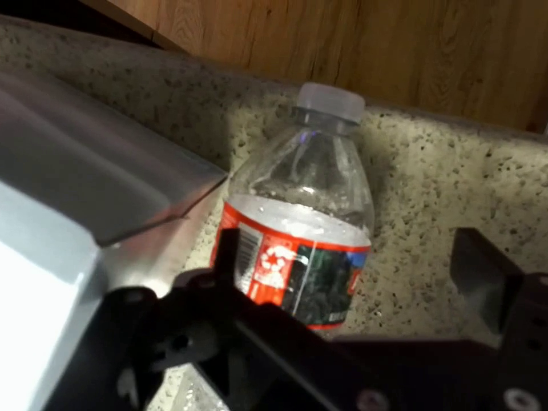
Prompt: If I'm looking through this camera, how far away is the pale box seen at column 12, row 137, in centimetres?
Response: Approximately 11.3 centimetres.

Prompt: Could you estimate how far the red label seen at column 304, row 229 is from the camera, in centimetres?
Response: Close to 16.5 centimetres.

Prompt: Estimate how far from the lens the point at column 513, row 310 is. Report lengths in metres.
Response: Approximately 0.098 metres.

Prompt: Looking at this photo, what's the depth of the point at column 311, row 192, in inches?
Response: It's 6.8 inches away.

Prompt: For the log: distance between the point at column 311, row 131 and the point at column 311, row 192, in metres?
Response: My estimate is 0.027 metres.

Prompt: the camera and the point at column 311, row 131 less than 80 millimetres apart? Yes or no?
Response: No.

